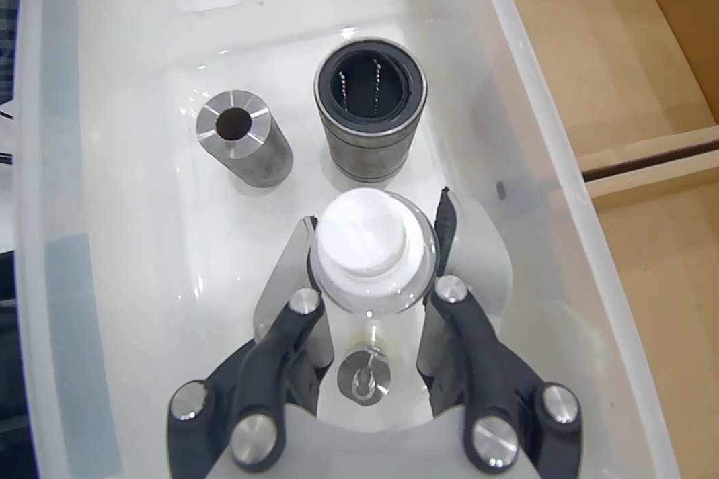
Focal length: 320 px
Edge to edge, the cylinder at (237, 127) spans 35 mm.
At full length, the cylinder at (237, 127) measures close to 57 mm.
